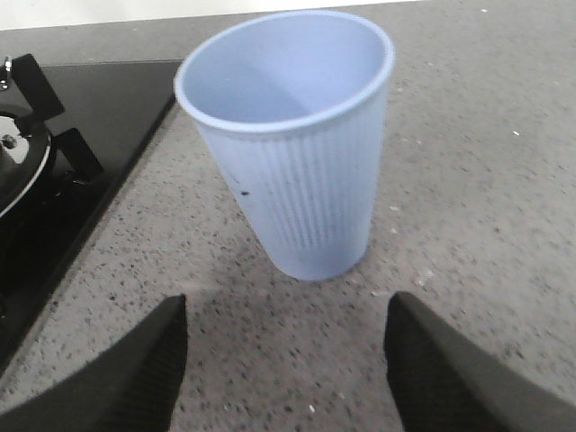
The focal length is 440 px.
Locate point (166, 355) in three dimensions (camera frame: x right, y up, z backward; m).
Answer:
(-0.027, -0.032, -0.096)

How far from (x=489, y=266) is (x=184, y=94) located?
16.2 centimetres

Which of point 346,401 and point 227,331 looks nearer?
point 346,401

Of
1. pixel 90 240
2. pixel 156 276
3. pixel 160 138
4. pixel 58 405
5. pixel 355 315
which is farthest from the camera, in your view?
pixel 160 138

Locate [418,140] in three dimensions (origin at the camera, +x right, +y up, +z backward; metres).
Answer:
(0.082, 0.043, -0.288)

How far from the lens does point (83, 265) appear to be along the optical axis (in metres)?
0.259

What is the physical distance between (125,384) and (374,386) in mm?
136

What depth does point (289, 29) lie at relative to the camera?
0.196 meters

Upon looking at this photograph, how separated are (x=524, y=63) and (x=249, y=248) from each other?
0.247 metres

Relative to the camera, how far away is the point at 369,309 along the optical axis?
8.29 inches

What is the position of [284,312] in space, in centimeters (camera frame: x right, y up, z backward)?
(-0.3, -5.2, -21.7)

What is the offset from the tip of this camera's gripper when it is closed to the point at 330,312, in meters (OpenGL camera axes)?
(0.018, -0.019, -0.095)

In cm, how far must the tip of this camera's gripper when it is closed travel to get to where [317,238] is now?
7.9

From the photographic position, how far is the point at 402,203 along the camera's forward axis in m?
0.252

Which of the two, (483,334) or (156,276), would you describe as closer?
(483,334)

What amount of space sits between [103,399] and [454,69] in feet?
1.100

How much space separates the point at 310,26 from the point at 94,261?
0.179 meters

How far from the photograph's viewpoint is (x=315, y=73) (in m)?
0.200

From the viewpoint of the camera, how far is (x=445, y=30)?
378 mm

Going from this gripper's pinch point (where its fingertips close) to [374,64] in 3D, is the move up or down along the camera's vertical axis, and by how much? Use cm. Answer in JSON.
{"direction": "up", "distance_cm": 8.7}

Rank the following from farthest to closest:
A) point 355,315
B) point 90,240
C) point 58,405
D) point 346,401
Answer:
point 90,240
point 355,315
point 346,401
point 58,405

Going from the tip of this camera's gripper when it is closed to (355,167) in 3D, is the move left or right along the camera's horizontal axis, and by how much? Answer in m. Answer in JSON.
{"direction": "right", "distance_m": 0.023}

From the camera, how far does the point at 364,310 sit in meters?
0.211

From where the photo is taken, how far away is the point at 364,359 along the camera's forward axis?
194 mm

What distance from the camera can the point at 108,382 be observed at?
0.074 m

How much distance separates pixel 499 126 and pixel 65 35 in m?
0.467

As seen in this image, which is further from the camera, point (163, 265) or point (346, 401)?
point (163, 265)
